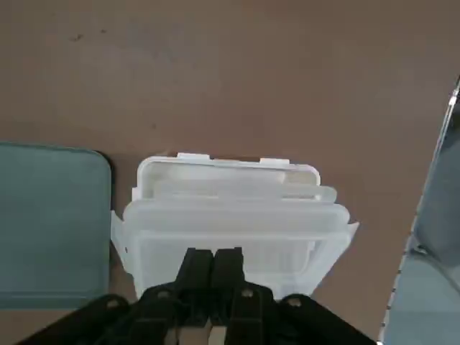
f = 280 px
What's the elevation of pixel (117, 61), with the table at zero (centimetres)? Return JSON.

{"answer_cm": 0.0}

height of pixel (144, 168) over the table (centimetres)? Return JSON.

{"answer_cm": 10.4}

